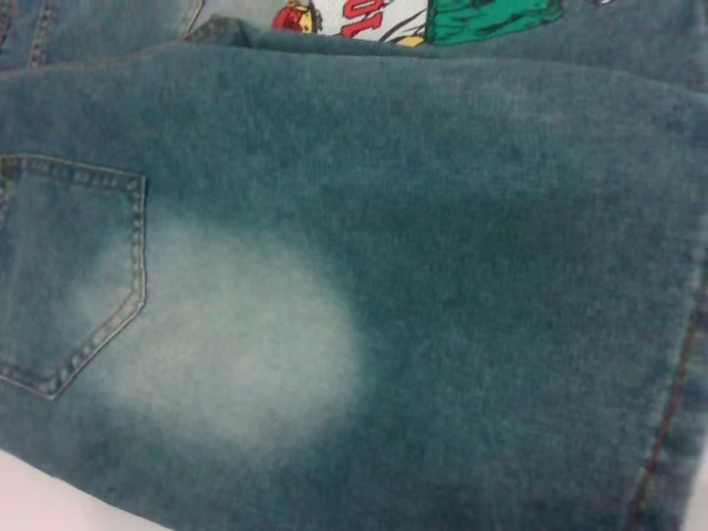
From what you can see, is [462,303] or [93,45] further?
[93,45]

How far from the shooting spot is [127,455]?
0.245m

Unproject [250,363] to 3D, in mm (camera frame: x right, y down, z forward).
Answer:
(-39, 33, 233)

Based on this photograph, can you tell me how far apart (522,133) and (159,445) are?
0.536 ft

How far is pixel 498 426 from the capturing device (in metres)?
0.191

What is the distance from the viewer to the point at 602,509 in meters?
0.174

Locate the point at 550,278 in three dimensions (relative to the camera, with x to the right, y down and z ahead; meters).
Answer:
(0.055, 0.003, 0.194)

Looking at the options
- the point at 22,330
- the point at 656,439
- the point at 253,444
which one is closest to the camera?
the point at 656,439

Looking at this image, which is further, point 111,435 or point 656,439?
point 111,435

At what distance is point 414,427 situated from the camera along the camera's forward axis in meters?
0.202

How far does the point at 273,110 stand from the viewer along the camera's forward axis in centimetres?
23.4

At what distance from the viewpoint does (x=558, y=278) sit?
0.634 feet

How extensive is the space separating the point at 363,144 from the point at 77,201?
0.141 m

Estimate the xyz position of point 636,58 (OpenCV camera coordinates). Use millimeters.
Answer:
(81, -62, 200)

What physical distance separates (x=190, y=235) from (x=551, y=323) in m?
0.141

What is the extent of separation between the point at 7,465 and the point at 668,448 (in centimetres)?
24.6

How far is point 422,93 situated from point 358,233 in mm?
50

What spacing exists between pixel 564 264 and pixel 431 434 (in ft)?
0.206

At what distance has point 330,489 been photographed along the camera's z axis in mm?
208

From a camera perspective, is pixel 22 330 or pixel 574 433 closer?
pixel 574 433

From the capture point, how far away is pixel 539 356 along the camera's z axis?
191mm

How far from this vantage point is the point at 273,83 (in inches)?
9.02

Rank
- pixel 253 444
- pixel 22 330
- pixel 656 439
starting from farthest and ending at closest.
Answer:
pixel 22 330 → pixel 253 444 → pixel 656 439
